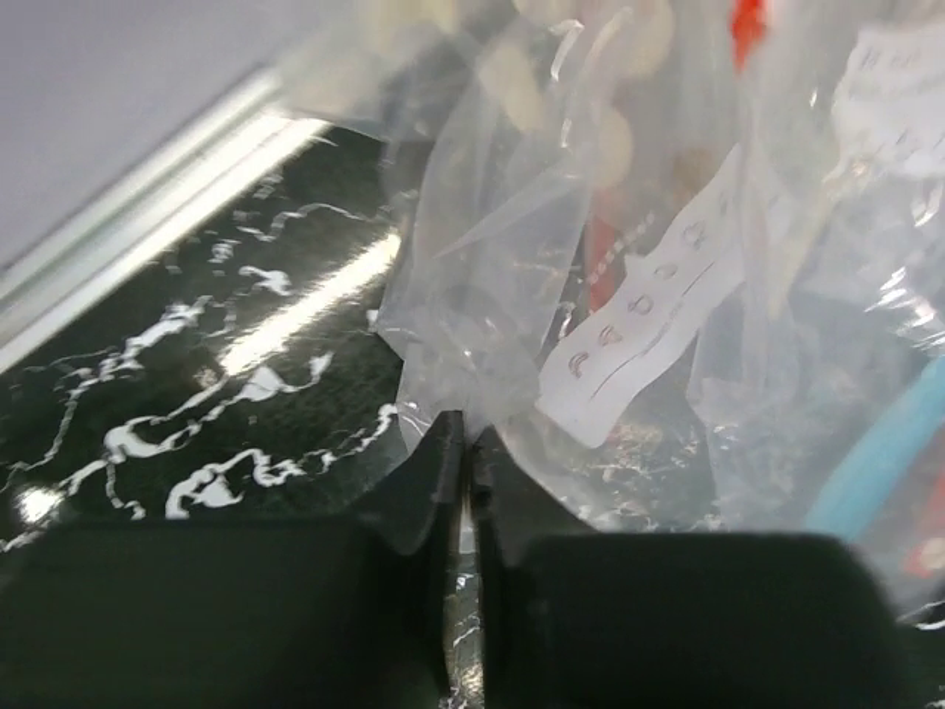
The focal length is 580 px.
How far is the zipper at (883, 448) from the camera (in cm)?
24.9
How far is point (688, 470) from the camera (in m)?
0.26
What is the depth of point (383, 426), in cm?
26.3
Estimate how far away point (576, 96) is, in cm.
22.9
